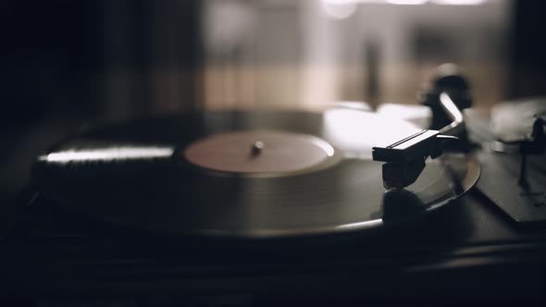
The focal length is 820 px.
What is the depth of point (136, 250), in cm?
46.7
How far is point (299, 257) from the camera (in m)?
0.461
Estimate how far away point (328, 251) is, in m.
0.467
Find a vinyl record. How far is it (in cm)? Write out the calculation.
Position in the image: (243, 175)
Endpoints: (32, 171), (477, 175)
Apparent size = √((477 − 32)² + (175 − 171)²) = 445 px
True size ≈ 30.0 cm
Depth = focal length × true size ÷ apparent size = 820 × 30.0 ÷ 445 = 55.3 cm
